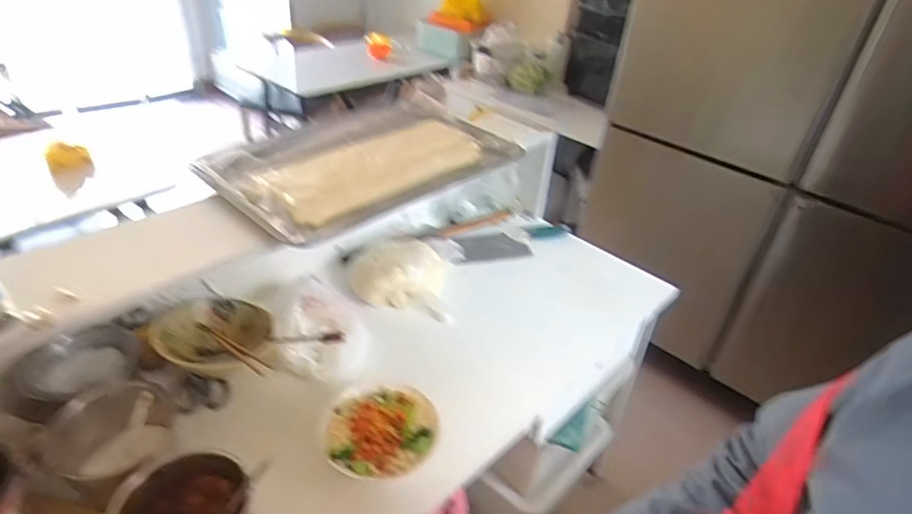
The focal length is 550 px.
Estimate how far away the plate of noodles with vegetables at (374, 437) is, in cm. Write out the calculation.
Endpoints: (325, 431), (438, 431)
Real span ≈ 16.8 cm
Apparent span = 438 - 325 = 113 px
Depth = focal length × real span / apparent span = 550 × 16.8 / 113 = 81.8 cm
